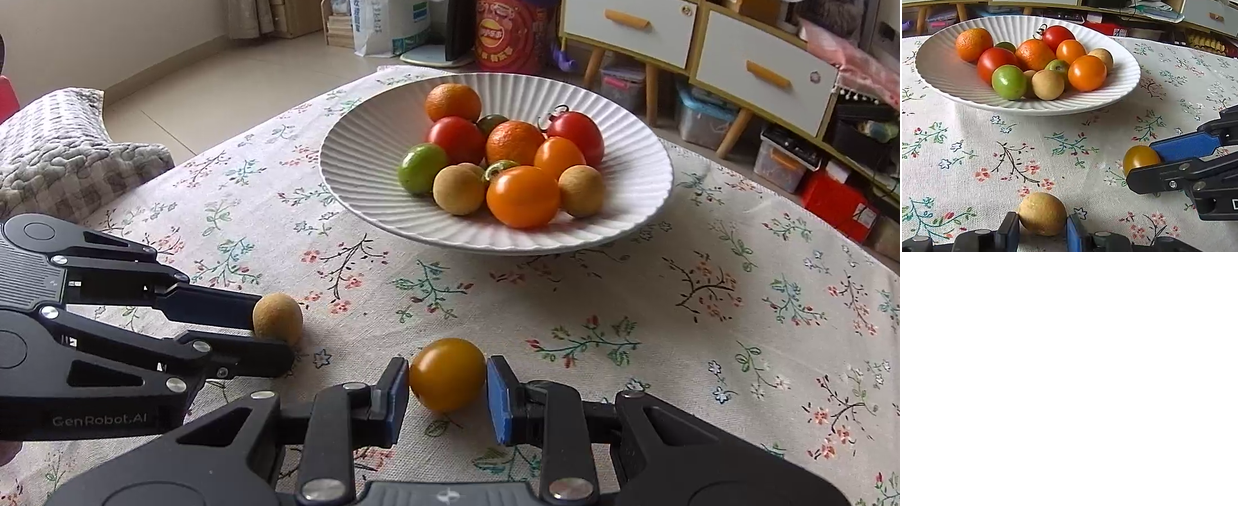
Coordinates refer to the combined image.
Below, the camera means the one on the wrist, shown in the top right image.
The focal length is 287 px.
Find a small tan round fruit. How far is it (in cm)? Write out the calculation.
Location: (1042, 214)
Opposite edges: (1038, 234), (1046, 193)
Span in pixels = √((1046 - 1038)² + (234 - 193)²) = 42 px
Real span ≈ 2.4 cm
Depth = focal length · real span / span in pixels = 287 · 2.4 / 42 = 16.4 cm
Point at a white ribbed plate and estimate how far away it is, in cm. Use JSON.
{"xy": [935, 72], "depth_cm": 22.3}
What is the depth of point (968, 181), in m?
0.187
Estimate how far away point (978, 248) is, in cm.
9.1
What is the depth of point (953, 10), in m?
1.058
